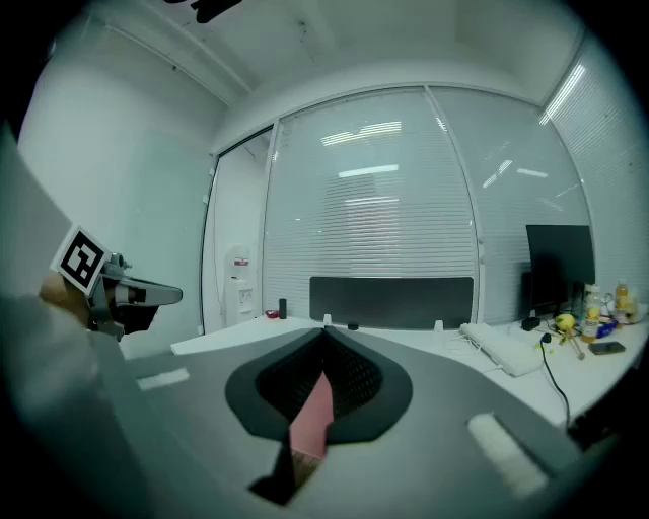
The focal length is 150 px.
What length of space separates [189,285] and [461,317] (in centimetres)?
208.2

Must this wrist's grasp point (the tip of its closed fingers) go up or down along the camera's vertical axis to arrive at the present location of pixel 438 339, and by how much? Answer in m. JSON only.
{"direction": "down", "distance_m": 0.288}

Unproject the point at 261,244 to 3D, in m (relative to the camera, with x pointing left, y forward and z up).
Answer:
(0.427, 0.986, 0.062)

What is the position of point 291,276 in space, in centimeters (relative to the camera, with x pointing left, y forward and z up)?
(19.6, 88.6, -13.1)

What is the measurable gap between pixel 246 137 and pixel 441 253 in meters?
1.877

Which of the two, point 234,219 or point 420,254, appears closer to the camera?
point 420,254

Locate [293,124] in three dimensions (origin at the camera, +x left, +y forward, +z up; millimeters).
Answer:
(253, 1014, 1053)

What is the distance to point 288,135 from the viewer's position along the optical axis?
1016 millimetres

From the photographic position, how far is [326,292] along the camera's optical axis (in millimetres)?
764

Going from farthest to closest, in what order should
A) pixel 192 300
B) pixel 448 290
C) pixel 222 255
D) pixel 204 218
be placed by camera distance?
1. pixel 222 255
2. pixel 204 218
3. pixel 192 300
4. pixel 448 290

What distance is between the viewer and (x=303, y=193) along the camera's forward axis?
904 millimetres

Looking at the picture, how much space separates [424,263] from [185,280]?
1.921 metres

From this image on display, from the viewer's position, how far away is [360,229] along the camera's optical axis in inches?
29.84

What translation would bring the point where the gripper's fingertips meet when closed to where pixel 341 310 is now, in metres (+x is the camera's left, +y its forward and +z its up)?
(-0.088, 0.621, -0.227)

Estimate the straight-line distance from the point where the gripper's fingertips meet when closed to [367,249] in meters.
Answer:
0.671

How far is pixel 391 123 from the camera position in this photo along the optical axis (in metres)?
0.727

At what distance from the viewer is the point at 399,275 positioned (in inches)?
26.46

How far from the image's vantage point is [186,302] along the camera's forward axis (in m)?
1.174

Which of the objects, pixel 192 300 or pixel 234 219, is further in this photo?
pixel 234 219

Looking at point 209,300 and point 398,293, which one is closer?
point 398,293

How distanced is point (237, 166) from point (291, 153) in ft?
5.251

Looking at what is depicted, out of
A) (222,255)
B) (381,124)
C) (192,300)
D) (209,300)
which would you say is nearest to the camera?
(381,124)

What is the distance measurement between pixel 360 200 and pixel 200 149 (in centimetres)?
186.6

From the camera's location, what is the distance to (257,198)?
92.92 inches

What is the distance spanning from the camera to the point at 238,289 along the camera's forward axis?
69.19 inches

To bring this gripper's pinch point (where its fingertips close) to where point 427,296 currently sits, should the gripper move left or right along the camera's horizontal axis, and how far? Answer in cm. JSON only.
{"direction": "right", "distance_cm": 45.4}

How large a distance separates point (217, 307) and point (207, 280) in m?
0.399
